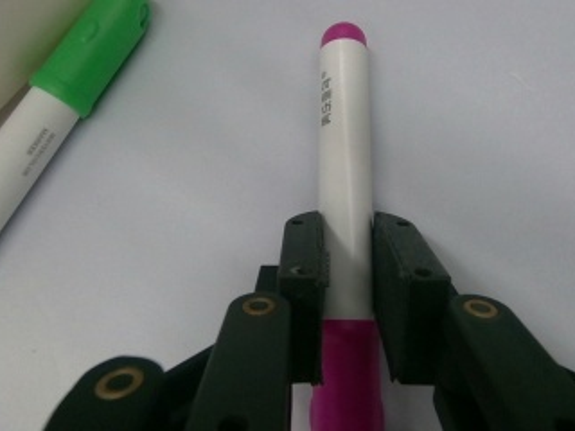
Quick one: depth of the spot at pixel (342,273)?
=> ~8.7 cm.
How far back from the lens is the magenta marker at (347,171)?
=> ~9.2 cm.
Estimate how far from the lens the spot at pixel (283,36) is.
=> ~13.5 cm.
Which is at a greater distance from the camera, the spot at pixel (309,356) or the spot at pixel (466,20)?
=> The spot at pixel (466,20).
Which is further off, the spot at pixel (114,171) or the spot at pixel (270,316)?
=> The spot at pixel (114,171).
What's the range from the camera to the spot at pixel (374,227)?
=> ~9.0 cm.
